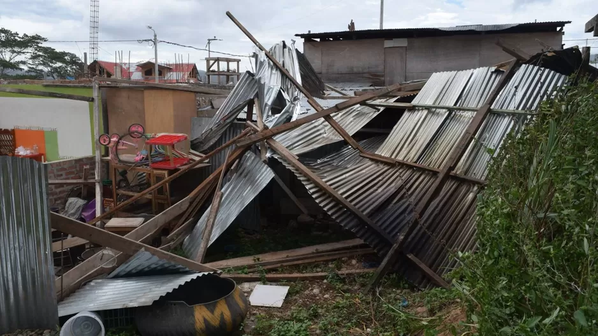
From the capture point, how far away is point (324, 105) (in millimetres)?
9625

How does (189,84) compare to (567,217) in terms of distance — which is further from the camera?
(189,84)

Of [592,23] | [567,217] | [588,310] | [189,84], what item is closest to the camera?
[588,310]

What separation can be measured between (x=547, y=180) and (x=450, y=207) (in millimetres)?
3028

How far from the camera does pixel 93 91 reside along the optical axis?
37.1 ft

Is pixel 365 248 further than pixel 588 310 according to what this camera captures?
Yes

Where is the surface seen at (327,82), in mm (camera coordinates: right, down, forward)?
(966, -2921, 15352)

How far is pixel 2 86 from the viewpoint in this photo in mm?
13000

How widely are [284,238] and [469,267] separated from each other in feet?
18.5

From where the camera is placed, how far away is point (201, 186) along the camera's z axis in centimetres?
810

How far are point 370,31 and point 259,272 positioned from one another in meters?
10.1

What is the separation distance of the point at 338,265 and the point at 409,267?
131cm

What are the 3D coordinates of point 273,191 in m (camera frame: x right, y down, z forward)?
(-0.56, 0.53, 10.02)

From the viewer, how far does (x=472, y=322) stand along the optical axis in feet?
9.79

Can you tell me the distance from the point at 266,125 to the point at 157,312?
152 inches

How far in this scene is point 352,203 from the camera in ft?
20.6

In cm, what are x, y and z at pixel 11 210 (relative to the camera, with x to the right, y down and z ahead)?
(-271, 40, 425)

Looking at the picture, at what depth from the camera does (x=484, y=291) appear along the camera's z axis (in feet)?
8.86

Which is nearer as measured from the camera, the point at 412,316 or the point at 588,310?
the point at 588,310

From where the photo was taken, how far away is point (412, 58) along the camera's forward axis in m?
14.4

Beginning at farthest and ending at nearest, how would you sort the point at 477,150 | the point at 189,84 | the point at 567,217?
the point at 189,84 → the point at 477,150 → the point at 567,217

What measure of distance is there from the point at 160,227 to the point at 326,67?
386 inches

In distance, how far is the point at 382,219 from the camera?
6.08 meters
